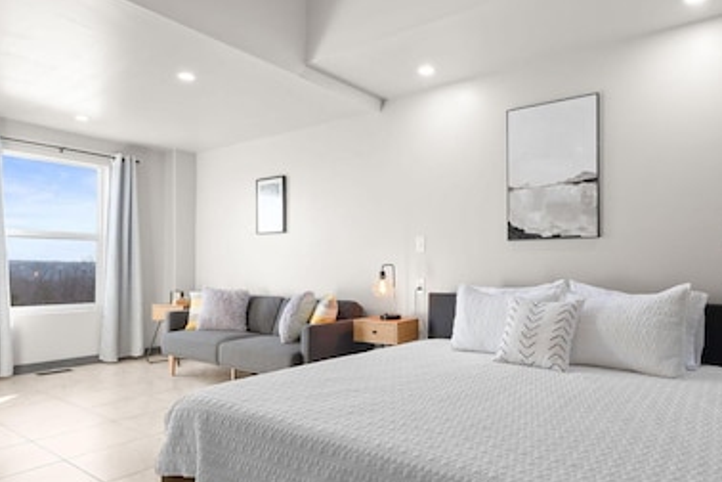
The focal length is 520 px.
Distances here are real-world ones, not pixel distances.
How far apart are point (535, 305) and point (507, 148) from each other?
1.35 metres

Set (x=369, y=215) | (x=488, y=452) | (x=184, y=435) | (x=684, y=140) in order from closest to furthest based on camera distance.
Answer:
1. (x=488, y=452)
2. (x=184, y=435)
3. (x=684, y=140)
4. (x=369, y=215)

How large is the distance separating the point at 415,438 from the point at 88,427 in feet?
8.94

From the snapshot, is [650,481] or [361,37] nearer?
[650,481]

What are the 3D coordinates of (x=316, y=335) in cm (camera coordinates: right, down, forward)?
(-31, 69, 374)

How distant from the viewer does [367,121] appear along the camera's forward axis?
444cm

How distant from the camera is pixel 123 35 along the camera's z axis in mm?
3107

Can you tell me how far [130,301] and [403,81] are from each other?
12.4ft

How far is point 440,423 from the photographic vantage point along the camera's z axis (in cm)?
160

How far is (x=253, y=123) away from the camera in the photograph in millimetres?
4885

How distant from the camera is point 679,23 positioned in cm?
286

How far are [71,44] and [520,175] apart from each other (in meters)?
2.90

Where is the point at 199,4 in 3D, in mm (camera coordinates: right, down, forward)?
(-880, -1301, 2999)

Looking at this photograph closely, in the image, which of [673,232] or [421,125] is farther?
[421,125]

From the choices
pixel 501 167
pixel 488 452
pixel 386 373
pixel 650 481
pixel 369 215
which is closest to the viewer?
pixel 650 481

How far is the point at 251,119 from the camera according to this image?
475cm

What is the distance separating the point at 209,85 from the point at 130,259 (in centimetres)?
257

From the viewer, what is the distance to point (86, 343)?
216 inches

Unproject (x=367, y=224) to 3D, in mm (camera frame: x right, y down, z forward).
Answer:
(74, -129, 4385)

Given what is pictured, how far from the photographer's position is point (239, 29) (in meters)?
3.18

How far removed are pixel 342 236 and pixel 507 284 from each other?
5.40 feet

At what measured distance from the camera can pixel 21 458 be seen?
9.29 ft

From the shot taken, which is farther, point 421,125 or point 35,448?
point 421,125
